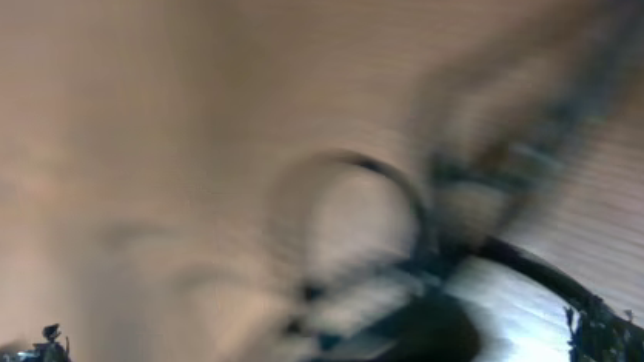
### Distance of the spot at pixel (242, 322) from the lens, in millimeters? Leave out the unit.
308

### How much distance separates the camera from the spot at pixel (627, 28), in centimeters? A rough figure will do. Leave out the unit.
19

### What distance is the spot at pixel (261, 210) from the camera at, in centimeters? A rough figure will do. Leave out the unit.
30

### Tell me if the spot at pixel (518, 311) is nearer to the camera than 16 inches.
Yes

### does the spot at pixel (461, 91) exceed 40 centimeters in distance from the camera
No

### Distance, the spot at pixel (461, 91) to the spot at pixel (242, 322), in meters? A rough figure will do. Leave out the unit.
0.19

